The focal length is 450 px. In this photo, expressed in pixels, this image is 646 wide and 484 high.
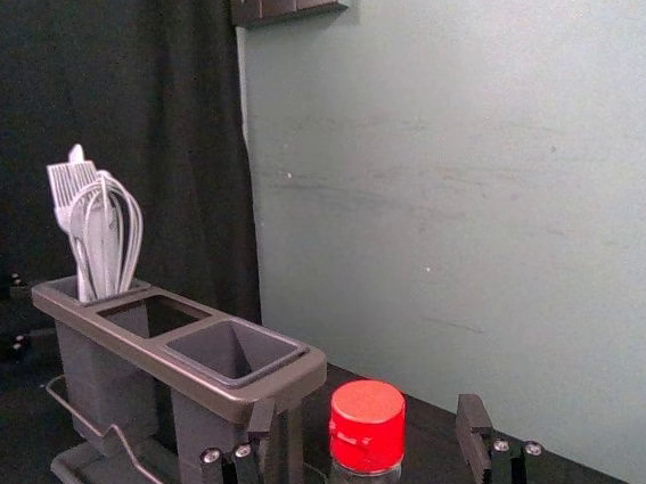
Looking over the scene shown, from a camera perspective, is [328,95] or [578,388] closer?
[578,388]

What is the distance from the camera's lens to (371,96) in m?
0.764

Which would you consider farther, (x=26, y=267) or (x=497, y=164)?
(x=26, y=267)

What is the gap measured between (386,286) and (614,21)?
1.688ft

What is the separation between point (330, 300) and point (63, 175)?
65.3 cm

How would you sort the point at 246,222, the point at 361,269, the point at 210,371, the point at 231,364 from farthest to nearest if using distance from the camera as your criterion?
the point at 246,222, the point at 361,269, the point at 231,364, the point at 210,371

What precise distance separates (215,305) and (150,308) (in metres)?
0.708

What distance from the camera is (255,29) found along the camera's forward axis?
892 millimetres

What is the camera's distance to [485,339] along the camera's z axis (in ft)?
2.368

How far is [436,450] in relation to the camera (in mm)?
395

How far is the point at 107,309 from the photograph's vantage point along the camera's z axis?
11.49 inches

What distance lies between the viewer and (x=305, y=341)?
3.243ft

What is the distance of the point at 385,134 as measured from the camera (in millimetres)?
761

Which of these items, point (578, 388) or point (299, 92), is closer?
point (578, 388)

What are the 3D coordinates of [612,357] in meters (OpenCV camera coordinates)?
(0.404, 0.161, 0.607)

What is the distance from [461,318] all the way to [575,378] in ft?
0.612

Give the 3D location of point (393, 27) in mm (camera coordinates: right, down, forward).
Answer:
(113, -342, 711)

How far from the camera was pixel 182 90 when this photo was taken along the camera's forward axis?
35.24 inches

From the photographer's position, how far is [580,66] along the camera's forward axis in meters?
0.561

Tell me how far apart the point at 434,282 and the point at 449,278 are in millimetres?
29

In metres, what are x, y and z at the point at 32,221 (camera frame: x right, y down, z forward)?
(-0.512, -0.036, 0.801)

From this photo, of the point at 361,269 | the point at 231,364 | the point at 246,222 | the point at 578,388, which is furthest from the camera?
the point at 246,222

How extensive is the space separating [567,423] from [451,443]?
378mm
